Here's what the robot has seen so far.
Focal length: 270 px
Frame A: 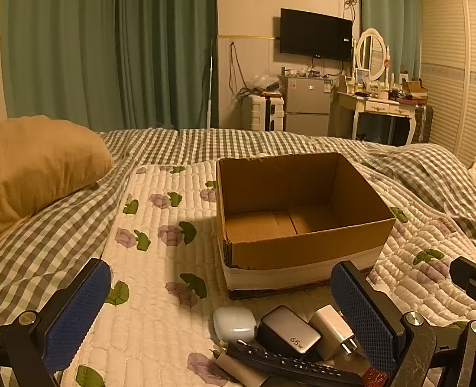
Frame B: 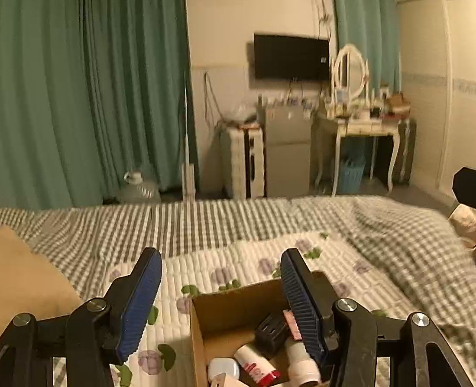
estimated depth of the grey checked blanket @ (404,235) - 44.6 centimetres.
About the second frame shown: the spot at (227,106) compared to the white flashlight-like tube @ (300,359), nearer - The white flashlight-like tube @ (300,359).
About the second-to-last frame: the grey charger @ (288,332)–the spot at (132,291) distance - 16.2 centimetres.
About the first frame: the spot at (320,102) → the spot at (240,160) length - 185.6 centimetres.
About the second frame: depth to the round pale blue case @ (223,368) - 31.9 centimetres.
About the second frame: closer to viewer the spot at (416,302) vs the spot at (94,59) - The spot at (416,302).
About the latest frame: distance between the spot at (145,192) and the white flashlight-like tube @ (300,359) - 181.0 centimetres.
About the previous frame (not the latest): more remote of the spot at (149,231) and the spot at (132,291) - The spot at (149,231).
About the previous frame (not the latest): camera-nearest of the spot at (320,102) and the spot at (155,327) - The spot at (155,327).
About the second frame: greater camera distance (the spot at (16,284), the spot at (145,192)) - The spot at (145,192).
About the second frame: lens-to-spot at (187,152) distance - 217.3 centimetres.
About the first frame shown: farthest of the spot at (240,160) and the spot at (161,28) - The spot at (161,28).
